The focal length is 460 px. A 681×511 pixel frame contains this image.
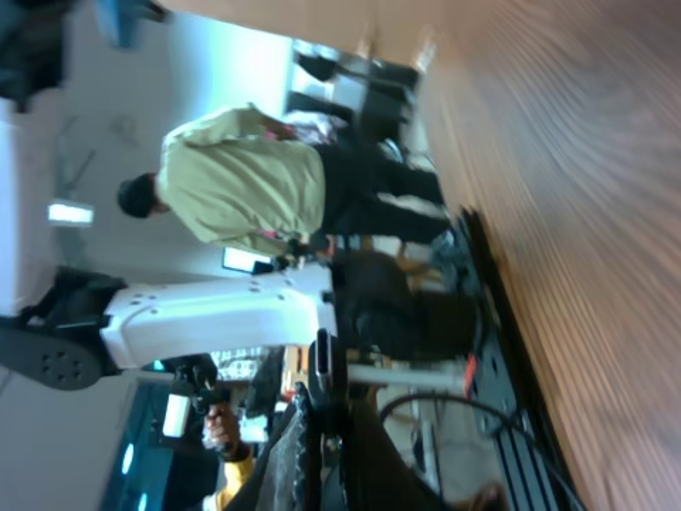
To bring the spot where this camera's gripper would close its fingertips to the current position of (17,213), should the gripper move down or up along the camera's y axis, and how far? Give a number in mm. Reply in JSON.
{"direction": "up", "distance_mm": 64}

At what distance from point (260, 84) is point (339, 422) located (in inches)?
134.17

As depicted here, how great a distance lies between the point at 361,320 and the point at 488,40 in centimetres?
45.9

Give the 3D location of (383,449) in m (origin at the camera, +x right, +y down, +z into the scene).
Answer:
(0.007, 0.030, 0.070)

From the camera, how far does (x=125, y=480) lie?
329.2cm

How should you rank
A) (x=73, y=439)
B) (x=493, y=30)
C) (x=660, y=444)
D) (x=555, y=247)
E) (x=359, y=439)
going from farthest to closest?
(x=73, y=439), (x=493, y=30), (x=555, y=247), (x=660, y=444), (x=359, y=439)

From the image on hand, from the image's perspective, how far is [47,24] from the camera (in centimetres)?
26.6

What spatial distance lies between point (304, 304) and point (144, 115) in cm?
351.0

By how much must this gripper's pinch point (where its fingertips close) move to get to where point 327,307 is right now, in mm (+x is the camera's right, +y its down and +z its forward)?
(-12, 8, 282)

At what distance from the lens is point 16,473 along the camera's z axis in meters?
3.161

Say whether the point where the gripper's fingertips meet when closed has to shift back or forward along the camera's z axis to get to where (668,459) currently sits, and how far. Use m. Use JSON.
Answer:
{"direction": "forward", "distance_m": 0.161}

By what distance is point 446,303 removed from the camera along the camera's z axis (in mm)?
401

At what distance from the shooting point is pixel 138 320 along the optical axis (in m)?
0.387

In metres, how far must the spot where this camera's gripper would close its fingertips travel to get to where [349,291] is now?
0.284

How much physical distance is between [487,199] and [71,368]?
456mm

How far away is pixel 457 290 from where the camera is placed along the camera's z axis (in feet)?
1.563

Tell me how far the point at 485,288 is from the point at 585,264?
0.104 m

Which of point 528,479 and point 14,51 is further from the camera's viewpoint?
point 528,479

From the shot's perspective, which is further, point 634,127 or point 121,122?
point 121,122

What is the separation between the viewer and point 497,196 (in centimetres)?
51.6

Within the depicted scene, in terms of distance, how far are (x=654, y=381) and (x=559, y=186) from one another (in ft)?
0.614

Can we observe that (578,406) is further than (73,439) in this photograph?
No

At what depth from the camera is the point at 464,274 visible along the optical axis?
1.575 ft

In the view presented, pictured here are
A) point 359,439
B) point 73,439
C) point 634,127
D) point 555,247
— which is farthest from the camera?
point 73,439

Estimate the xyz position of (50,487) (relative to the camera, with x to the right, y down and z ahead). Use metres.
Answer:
(-2.018, 1.616, 3.198)

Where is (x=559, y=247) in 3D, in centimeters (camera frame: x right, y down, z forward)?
(18.6, -0.7, 38.7)

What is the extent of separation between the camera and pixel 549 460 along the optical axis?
0.340m
